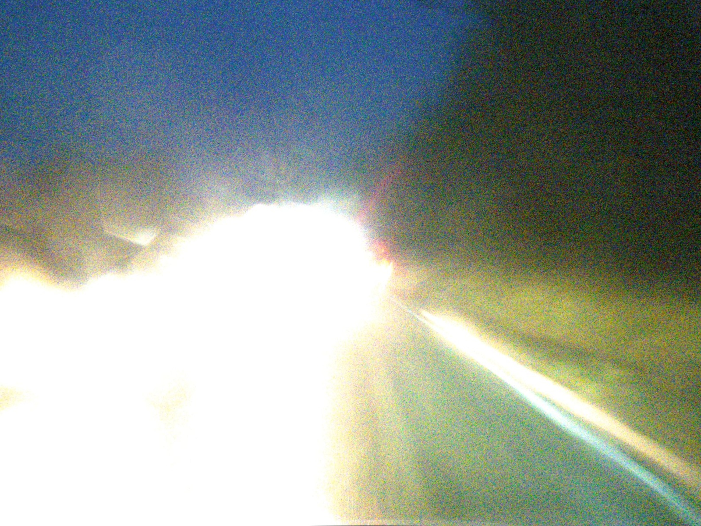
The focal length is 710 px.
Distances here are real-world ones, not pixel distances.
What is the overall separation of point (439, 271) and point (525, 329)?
21.7m

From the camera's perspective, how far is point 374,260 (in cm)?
2696

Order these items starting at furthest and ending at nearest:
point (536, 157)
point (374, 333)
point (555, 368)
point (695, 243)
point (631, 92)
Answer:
point (536, 157), point (631, 92), point (374, 333), point (695, 243), point (555, 368)

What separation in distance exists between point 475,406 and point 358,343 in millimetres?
5884

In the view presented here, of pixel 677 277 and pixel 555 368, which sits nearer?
pixel 555 368

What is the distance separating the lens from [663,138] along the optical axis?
1599 centimetres

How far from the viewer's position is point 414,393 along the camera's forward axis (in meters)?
8.37

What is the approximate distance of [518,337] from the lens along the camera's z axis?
1297cm

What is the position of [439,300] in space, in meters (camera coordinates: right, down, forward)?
(3.11, 1.23, 24.75)

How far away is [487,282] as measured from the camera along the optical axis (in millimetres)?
23122

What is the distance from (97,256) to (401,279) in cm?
1857

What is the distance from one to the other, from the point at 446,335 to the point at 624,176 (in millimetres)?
7527

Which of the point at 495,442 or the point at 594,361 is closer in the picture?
the point at 495,442

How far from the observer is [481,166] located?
114ft

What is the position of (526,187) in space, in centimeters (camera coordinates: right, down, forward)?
(662, -271, 2647)

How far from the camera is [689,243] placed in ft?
45.2

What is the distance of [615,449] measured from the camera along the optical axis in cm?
599

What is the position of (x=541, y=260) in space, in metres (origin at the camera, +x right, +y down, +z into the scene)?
(6.05, -0.07, 22.26)

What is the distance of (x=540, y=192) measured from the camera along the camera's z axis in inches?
1028

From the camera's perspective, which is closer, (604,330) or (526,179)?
(604,330)

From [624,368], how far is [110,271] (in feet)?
24.7

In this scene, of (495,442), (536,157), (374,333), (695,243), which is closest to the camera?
(495,442)

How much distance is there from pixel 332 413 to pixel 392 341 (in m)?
6.58
